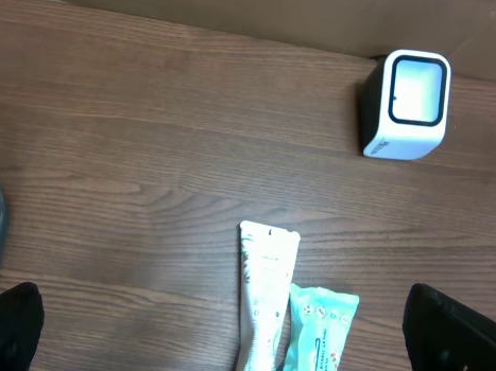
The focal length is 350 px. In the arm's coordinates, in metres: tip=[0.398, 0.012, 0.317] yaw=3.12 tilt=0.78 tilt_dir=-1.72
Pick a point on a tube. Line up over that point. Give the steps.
Tube: at (324, 307)
Going straight down, the gripper lands at: (182, 295)
Offset right in the picture ≈ 0.159 m
Offset up in the picture ≈ -0.013 m
Picture right, in the arm's axes = (cos(yaw), sin(yaw)) = (cos(3.12), sin(3.12)) = (-1.000, 0.022)
Picture up, in the arm's axes = (-sin(yaw), cos(yaw)) = (-0.022, -1.000)
Move = offset right × picture right + offset up × picture up = 0.159 × (-1.000, 0.022) + (-0.013) × (-0.022, -1.000) = (-0.159, 0.016) m
Target = tip + move = (0.398, 0.012) + (-0.159, 0.016) = (0.239, 0.028) m
Length of the move = √((-0.159)² + 0.016²) = 0.160 m
Lined up before moving (within 0.02 m)? 0.160 ≥ 0.02, so no
